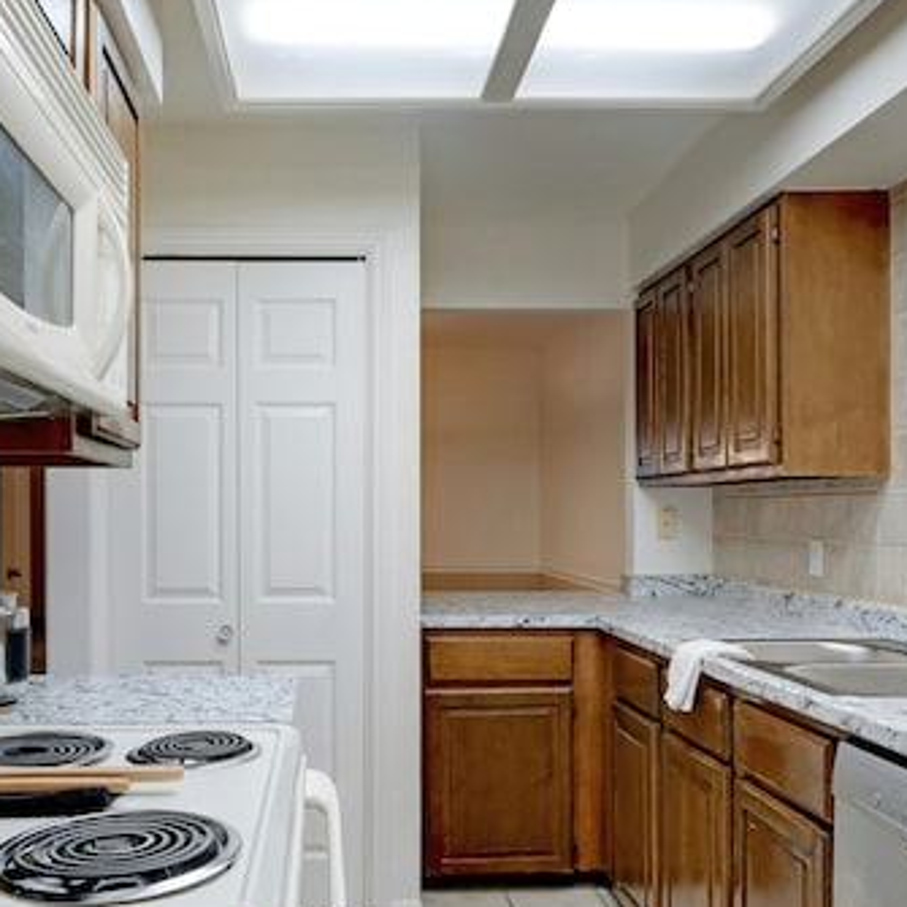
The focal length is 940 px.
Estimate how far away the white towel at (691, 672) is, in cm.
219.1
